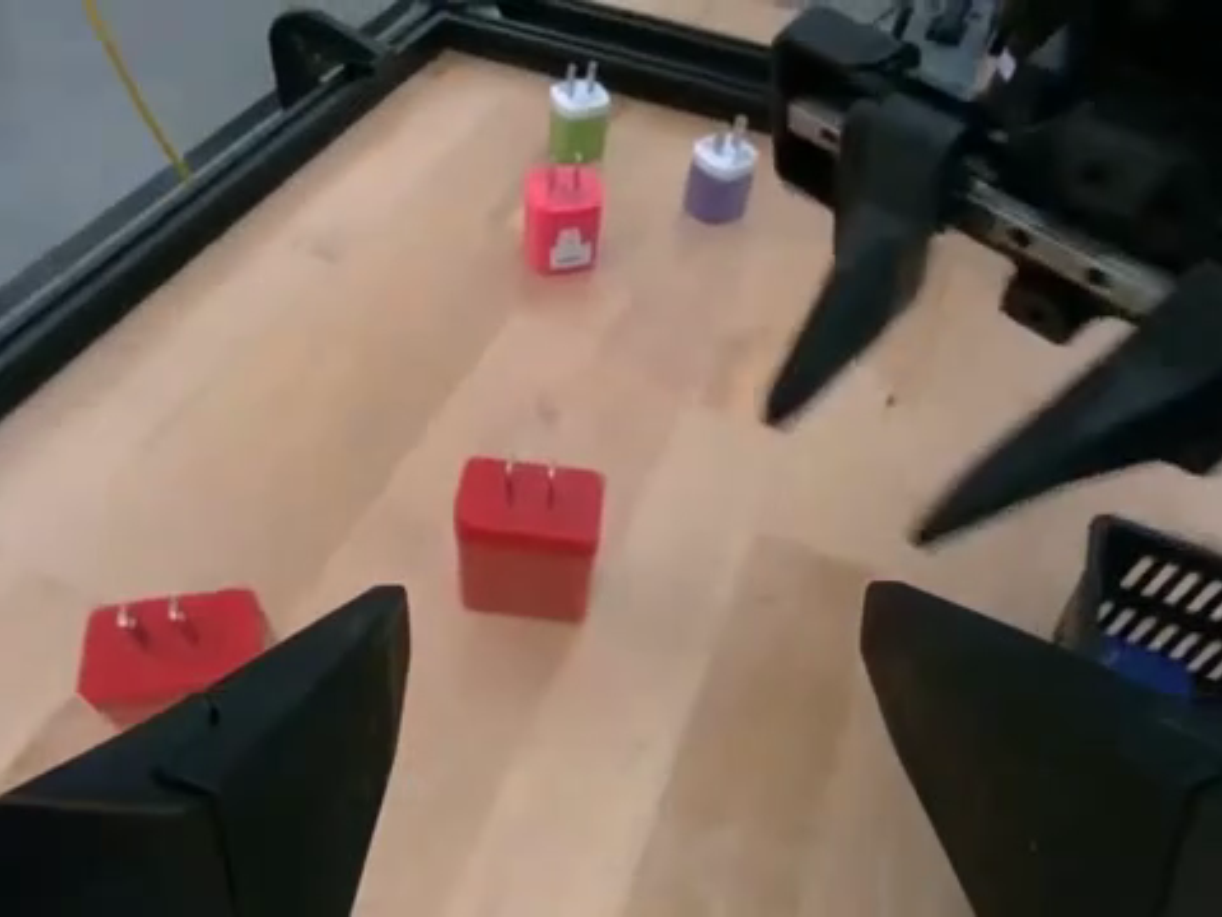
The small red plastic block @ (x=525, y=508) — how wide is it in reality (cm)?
About 4.3 cm.
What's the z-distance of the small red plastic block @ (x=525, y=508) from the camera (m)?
About 0.256 m.
